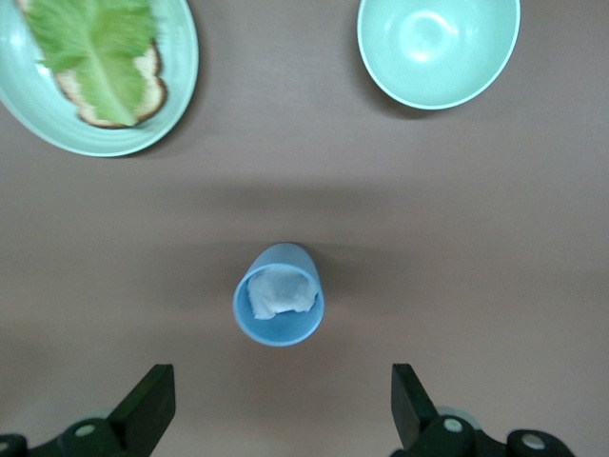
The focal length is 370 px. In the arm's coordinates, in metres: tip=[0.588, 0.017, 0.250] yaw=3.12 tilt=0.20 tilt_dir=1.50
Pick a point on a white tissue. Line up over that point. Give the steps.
White tissue: at (278, 289)
Going straight down, the gripper lands at: (299, 223)
Error right in the image ≈ -0.021 m
Error up in the image ≈ -0.052 m
Image right, in the arm's axes = (cos(yaw), sin(yaw)) = (cos(3.12), sin(3.12)) = (-1.000, 0.022)
Image up, in the arm's axes = (-sin(yaw), cos(yaw)) = (-0.022, -1.000)
Move = error right · image right + error up · image up = -0.021 · (-1.000, 0.022) + (-0.052) · (-0.022, -1.000) = (0.022, 0.052) m
Goal = tip + move = (0.588, 0.017) + (0.022, 0.052) = (0.610, 0.069) m
Length of the move = √(0.022² + 0.052²) = 0.056 m
Lined up before moving (within 0.02 m)? 0.056 ≥ 0.02, so no
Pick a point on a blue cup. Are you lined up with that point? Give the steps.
Blue cup: at (286, 328)
Going straight down, the gripper lands at: (299, 223)
Error right in the image ≈ -0.012 m
Error up in the image ≈ -0.083 m
Image right, in the arm's axes = (cos(yaw), sin(yaw)) = (cos(3.12), sin(3.12)) = (-1.000, 0.022)
Image up, in the arm's axes = (-sin(yaw), cos(yaw)) = (-0.022, -1.000)
Move = error right · image right + error up · image up = -0.012 · (-1.000, 0.022) + (-0.083) · (-0.022, -1.000) = (0.014, 0.083) m
Goal = tip + move = (0.588, 0.017) + (0.014, 0.083) = (0.602, 0.100) m
Length of the move = √(0.014² + 0.083²) = 0.084 m
Lined up (within 0.02 m)? 0.084 ≥ 0.02, so no
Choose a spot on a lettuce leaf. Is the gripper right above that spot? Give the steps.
Lettuce leaf: at (93, 38)
Going straight down, the gripper lands at: (299, 223)
Error right in the image ≈ -0.178 m
Error up in the image ≈ 0.182 m
Image right, in the arm's axes = (cos(yaw), sin(yaw)) = (cos(3.12), sin(3.12)) = (-1.000, 0.022)
Image up, in the arm's axes = (-sin(yaw), cos(yaw)) = (-0.022, -1.000)
Move = error right · image right + error up · image up = -0.178 · (-1.000, 0.022) + 0.182 · (-0.022, -1.000) = (0.174, -0.186) m
Goal = tip + move = (0.588, 0.017) + (0.174, -0.186) = (0.762, -0.169) m
Length of the move = √(0.174² + (-0.186)²) = 0.255 m
Lined up (within 0.02 m)? 0.255 ≥ 0.02, so no
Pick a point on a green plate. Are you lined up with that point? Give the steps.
Green plate: at (30, 94)
Going straight down, the gripper lands at: (299, 223)
Error right in the image ≈ -0.259 m
Error up in the image ≈ 0.138 m
Image right, in the arm's axes = (cos(yaw), sin(yaw)) = (cos(3.12), sin(3.12)) = (-1.000, 0.022)
Image up, in the arm's axes = (-sin(yaw), cos(yaw)) = (-0.022, -1.000)
Move = error right · image right + error up · image up = -0.259 · (-1.000, 0.022) + 0.138 · (-0.022, -1.000) = (0.256, -0.144) m
Goal = tip + move = (0.588, 0.017) + (0.256, -0.144) = (0.844, -0.127) m
Length of the move = √(0.256² + (-0.144)²) = 0.294 m
Lined up (within 0.02 m)? 0.294 ≥ 0.02, so no
